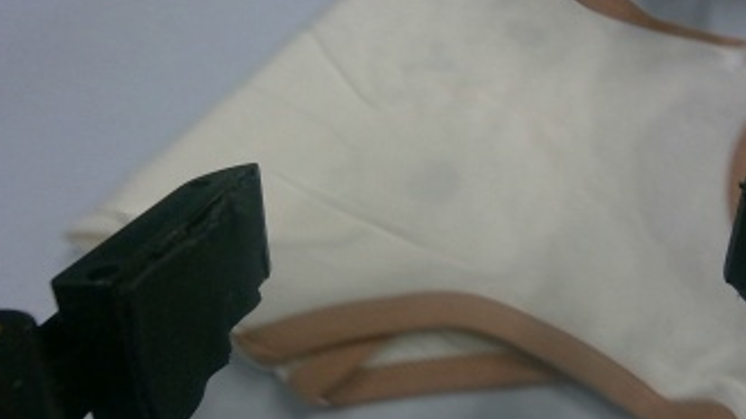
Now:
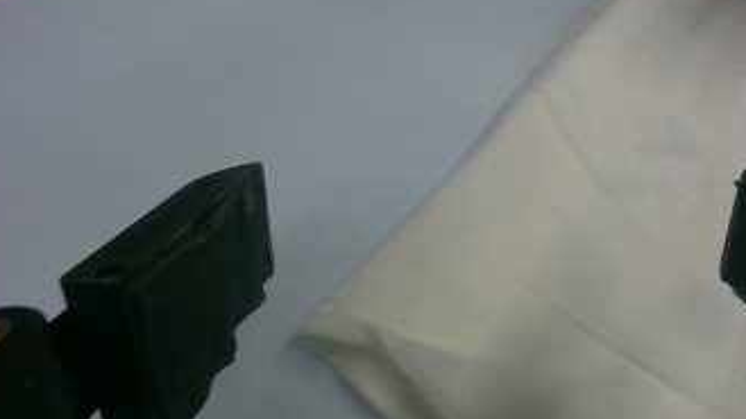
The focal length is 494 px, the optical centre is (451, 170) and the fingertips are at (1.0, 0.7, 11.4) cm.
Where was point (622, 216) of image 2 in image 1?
[380, 119]
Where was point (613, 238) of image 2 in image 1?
[369, 137]
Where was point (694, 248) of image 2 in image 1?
[440, 137]
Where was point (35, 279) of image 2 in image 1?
out of view
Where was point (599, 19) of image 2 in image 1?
out of view
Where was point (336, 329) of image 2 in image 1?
[108, 226]
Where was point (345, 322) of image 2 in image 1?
[115, 219]
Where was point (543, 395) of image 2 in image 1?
[306, 258]
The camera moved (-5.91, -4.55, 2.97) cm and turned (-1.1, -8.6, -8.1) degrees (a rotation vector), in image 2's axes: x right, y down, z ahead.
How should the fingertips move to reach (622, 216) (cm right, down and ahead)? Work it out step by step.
In image 1: (380, 119)
Lens distortion: small
Without the rotation = (380, 119) rotated by (1.1, 8.6, 8.1) degrees = (463, 106)
Parallax in x = 463 - 622 = -159 px
Pixels from centre = 463 - 451 = 12 px
Depth = (focal length × move right - pixels from centre × move ahead) / parallax = (494 × (-5.91) - 12 × 2.97) / (-159) = (-2919.54 - 35.64) / (-159) = -2955.18 / (-159) = 18.6 cm
Right of the camera = (x - centre x) × depth / focal length = (622 - 451) × 18.6 / 494 = 6.4 cm
Down from the camera = (y - centre y) × depth / focal length = (216 - 170) × 18.6 / 494 = 1.7 cm
Offset = (right, down, depth) - fingertips = (6.4, 1.7, 18.6) - (1.0, 0.7, 11.4) = (5.4, 1.0, 7.2) cm
Would the fingertips close on that exact spot? no
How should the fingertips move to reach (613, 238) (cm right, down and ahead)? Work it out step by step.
In image 1: (369, 137)
Lens distortion: small
Without the rotation = (369, 137) rotated by (1.1, 8.6, 8.1) degrees = (450, 122)
Parallax in x = 450 - 613 = -163 px
Pixels from centre = 450 - 451 = -1 px
Depth = (focal length × move right - pixels from centre × move ahead) / parallax = (494 × (-5.91) - (-1) × 2.97) / (-163) = (-2919.54 - (-2.97)) / (-163) = -2916.57 / (-163) = 17.9 cm
Right of the camera = (x - centre x) × depth / focal length = (613 - 451) × 17.9 / 494 = 5.9 cm
Down from the camera = (y - centre y) × depth / focal length = (238 - 170) × 17.9 / 494 = 2.5 cm
Offset = (right, down, depth) - fingertips = (5.9, 2.5, 17.9) - (1.0, 0.7, 11.4) = (4.9, 1.8, 6.5) cm
Would the fingertips close on that exact spot? no
